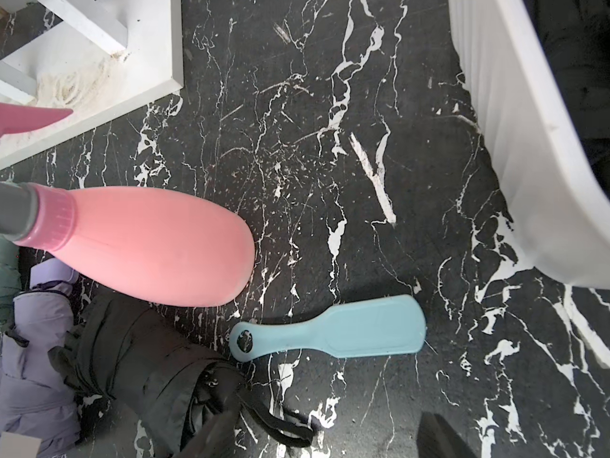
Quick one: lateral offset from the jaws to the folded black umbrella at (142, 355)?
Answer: My estimate is 14.2 cm left.
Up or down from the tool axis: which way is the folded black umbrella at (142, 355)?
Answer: Go down.
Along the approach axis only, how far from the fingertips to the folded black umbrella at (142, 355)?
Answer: Around 12.0 cm forward.
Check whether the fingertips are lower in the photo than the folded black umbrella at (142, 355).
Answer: Yes.
